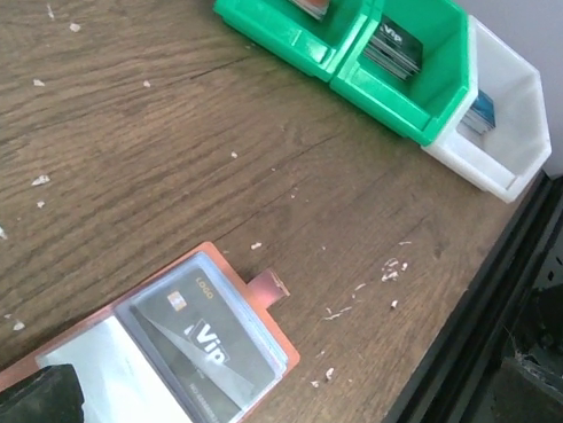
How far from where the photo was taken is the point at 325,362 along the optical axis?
1.041 ft

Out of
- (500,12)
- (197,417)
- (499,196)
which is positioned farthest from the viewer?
(500,12)

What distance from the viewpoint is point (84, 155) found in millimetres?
299

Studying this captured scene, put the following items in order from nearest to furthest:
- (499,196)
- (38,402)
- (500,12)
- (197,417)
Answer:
1. (38,402)
2. (197,417)
3. (499,196)
4. (500,12)

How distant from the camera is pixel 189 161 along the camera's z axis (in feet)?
1.11

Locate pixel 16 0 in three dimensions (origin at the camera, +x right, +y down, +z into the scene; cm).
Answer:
(-19.1, -15.2, 32.7)

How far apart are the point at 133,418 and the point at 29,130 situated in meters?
0.19

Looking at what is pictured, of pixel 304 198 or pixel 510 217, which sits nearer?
pixel 304 198

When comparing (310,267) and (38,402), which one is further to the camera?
(310,267)

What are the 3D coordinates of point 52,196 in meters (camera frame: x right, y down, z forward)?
(-0.141, -0.009, 0.276)

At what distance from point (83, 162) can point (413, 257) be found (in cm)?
28.6

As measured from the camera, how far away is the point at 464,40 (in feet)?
1.58

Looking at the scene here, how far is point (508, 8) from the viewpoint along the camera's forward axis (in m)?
0.62

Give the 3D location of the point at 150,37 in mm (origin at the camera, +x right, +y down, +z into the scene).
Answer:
(-107, -143, 373)

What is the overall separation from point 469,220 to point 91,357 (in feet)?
1.29

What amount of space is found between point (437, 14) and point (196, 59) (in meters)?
0.30

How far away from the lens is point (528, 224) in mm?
536

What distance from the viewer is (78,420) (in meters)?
0.09

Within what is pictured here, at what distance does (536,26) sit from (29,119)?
0.63m

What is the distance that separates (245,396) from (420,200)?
0.28 metres

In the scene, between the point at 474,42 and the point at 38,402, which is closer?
the point at 38,402

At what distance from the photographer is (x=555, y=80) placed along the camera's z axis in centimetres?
62.5

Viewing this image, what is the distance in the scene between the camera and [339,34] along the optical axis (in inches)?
16.67
